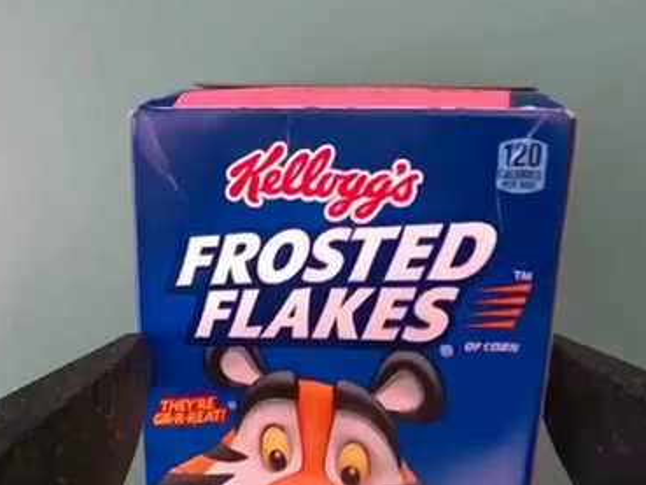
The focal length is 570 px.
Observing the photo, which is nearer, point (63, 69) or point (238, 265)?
point (238, 265)

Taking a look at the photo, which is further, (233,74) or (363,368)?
(233,74)

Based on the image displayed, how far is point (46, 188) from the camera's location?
0.469ft

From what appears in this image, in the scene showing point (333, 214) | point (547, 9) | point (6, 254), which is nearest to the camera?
point (333, 214)

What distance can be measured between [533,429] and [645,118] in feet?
0.239

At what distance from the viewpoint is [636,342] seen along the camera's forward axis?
136 millimetres

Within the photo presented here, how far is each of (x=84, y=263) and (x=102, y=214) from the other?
14mm

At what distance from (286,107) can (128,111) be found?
0.065 m

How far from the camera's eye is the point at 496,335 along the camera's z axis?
9.4cm

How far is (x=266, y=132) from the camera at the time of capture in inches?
3.47

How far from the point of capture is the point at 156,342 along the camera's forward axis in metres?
0.096

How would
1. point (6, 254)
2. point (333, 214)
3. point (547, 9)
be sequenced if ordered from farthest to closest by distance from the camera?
point (6, 254)
point (547, 9)
point (333, 214)

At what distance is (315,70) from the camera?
130 millimetres

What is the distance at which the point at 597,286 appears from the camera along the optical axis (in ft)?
0.440

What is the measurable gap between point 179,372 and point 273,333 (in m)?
0.019

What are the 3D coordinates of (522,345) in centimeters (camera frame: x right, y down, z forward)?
(3.2, 1.7, 9.4)

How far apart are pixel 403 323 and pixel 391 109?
0.112 ft

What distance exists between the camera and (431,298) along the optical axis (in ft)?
0.303

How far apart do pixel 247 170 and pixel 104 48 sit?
0.070 m

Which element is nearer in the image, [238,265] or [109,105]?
[238,265]

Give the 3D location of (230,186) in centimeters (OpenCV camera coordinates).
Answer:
(-1.5, -0.9, 9.0)

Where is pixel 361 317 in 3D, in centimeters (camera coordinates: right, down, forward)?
(0.6, 1.2, 9.4)

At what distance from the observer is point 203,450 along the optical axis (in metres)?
0.100
